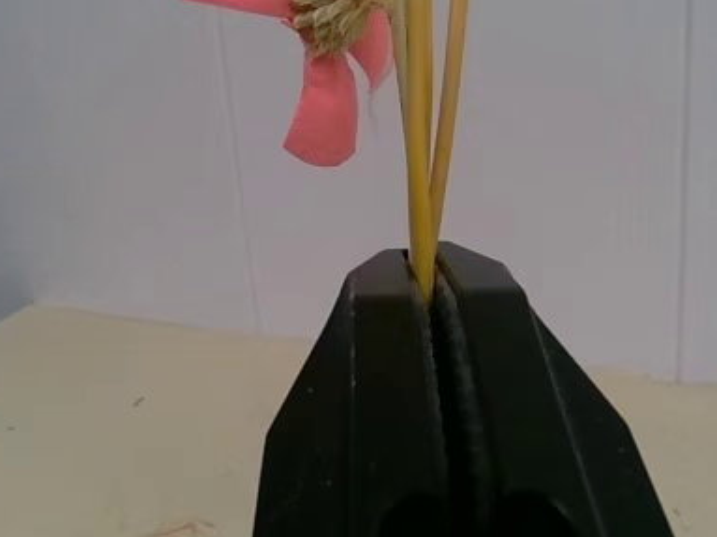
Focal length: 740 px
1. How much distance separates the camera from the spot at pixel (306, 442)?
The photo places the spot at pixel (306, 442) at a depth of 65 millimetres.
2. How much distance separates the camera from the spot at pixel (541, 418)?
The photo places the spot at pixel (541, 418) at a depth of 65 millimetres.
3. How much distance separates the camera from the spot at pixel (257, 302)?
The photo places the spot at pixel (257, 302) at a depth of 724 millimetres.
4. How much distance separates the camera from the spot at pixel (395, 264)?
The photo places the spot at pixel (395, 264) at a depth of 87 millimetres.
